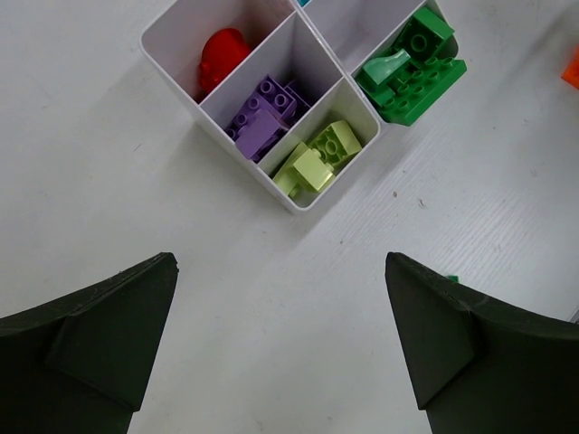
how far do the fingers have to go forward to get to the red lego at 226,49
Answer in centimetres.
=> 18.3 cm.
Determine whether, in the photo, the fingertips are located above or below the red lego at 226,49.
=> Below.
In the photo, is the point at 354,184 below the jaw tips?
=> No.
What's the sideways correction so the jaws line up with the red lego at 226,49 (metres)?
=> 0.042 m to the left.
